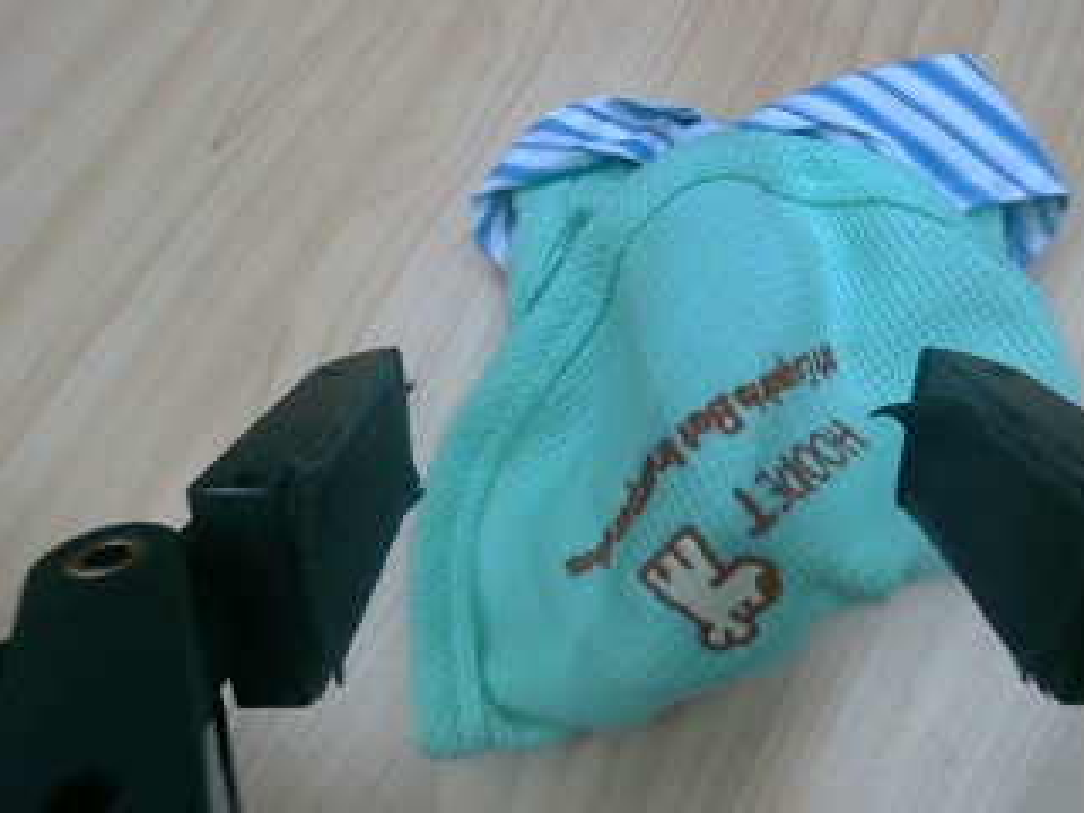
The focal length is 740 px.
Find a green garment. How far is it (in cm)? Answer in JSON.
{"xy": [719, 459], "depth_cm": 13.9}
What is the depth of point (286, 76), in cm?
23.9
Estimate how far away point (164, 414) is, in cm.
21.0
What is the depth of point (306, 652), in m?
0.07
